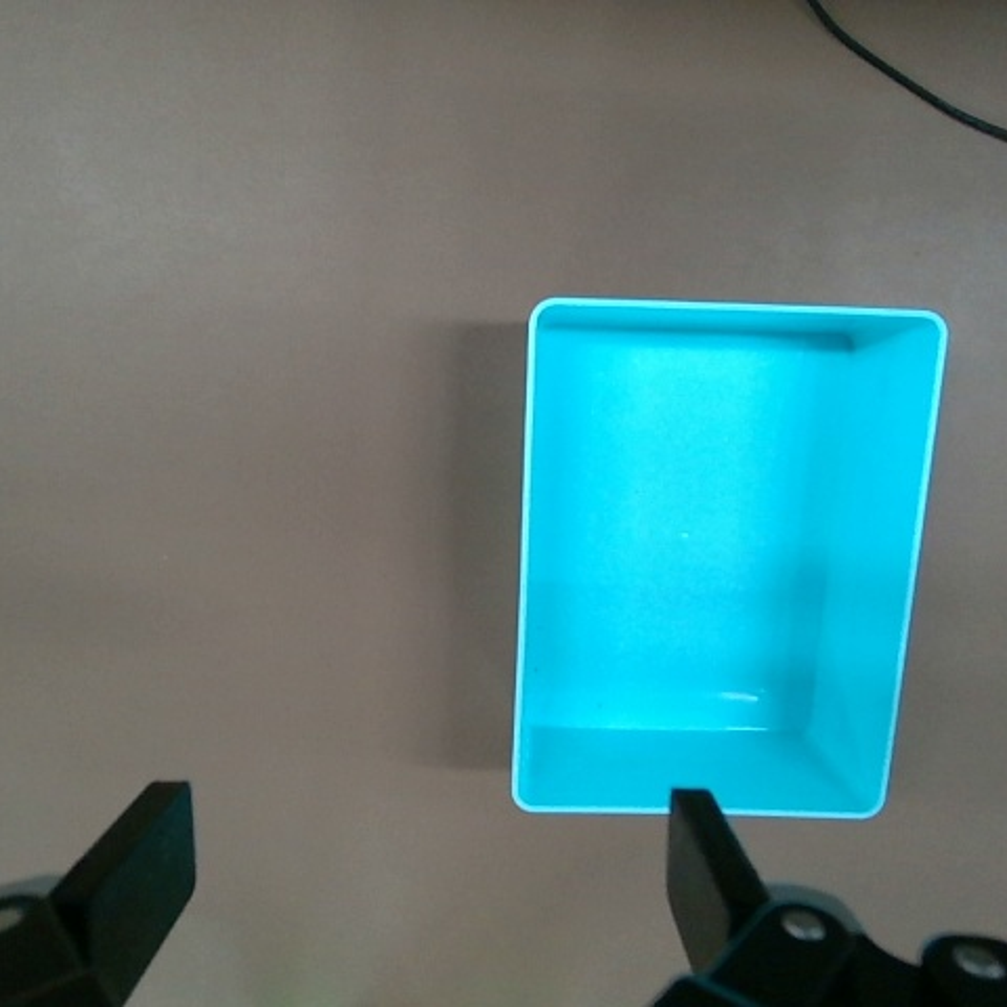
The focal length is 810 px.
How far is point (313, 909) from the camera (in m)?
0.635
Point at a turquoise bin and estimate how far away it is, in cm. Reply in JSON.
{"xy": [726, 456], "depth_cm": 57.2}
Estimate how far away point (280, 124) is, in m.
0.530
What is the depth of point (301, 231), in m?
0.542
